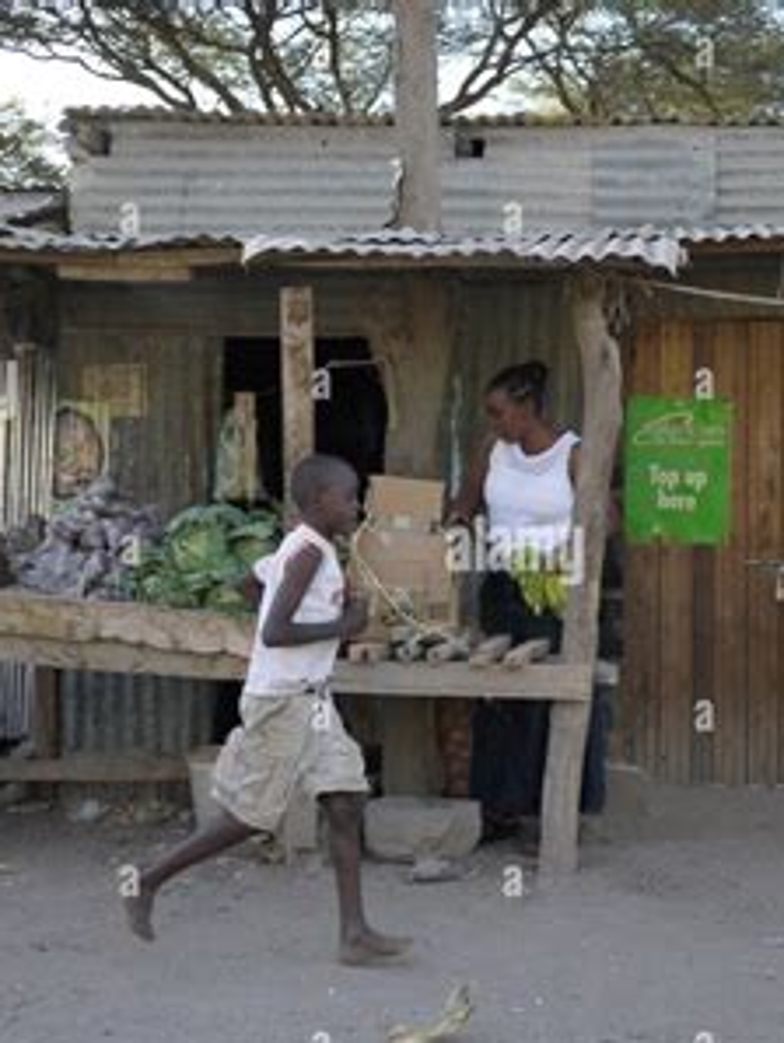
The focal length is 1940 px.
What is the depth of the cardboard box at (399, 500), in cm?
818.0
